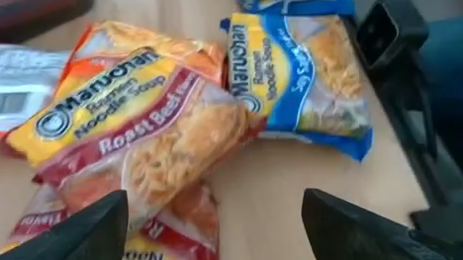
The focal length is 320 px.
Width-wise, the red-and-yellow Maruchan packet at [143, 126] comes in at 0.112 m.
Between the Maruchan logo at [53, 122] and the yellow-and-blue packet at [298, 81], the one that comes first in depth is the Maruchan logo.
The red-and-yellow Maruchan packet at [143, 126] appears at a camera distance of 0.185 m.
